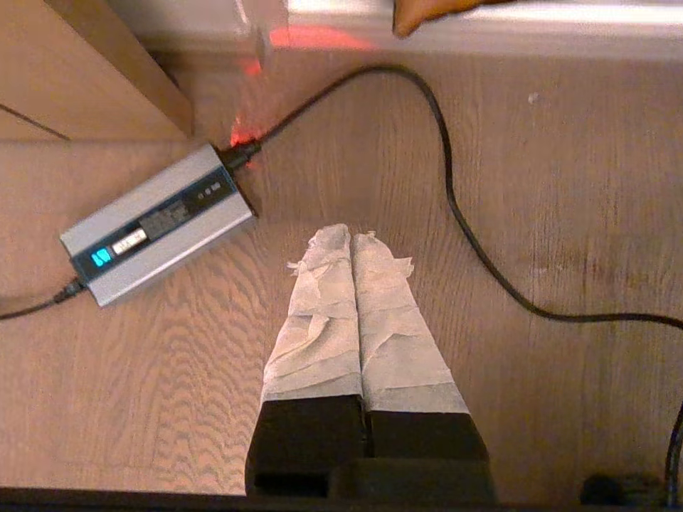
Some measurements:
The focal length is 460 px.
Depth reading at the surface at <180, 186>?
Close to 54.8 centimetres.
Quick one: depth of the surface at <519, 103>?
Somewhere near 62.7 centimetres.
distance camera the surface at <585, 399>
About 62.3 centimetres from the camera.
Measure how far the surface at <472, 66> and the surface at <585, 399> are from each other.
That's roughly 45.9 centimetres.
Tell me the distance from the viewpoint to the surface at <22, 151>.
Roughly 59.2 centimetres.
